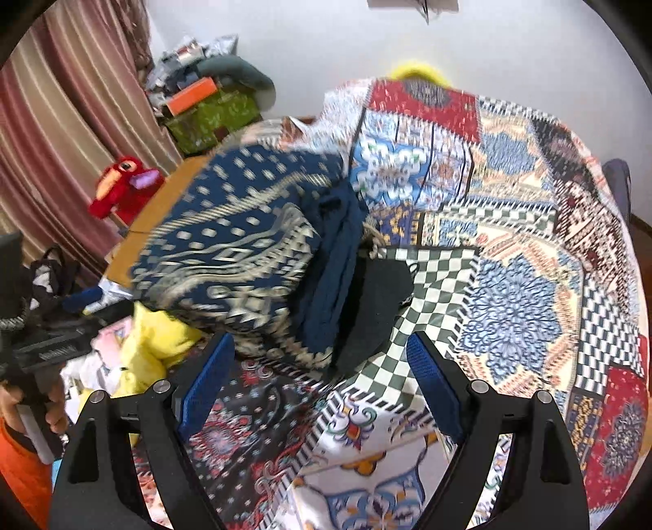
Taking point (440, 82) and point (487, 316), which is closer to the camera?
point (487, 316)

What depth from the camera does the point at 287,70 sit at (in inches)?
43.97

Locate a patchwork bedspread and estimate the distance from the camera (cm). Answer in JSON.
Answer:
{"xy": [518, 261], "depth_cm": 20.1}

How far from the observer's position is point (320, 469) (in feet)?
0.470

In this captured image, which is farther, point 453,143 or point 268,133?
point 268,133

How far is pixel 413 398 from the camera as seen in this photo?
0.166 metres

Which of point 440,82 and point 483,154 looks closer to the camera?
point 483,154

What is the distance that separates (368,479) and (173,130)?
174.5 cm

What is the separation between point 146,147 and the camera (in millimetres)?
1163

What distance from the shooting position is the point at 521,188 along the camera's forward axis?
28.9 centimetres

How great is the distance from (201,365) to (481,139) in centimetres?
55.8

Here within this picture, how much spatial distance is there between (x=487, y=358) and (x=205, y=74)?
1559mm

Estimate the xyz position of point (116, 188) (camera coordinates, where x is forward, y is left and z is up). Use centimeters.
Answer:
(68.6, 76.5, 31.0)

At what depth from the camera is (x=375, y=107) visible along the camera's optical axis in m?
0.383

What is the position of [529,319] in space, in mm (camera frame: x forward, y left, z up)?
(172, -200, -47)

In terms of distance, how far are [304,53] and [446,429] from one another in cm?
155.3

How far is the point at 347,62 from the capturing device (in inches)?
38.17

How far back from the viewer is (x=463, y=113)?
0.399 metres
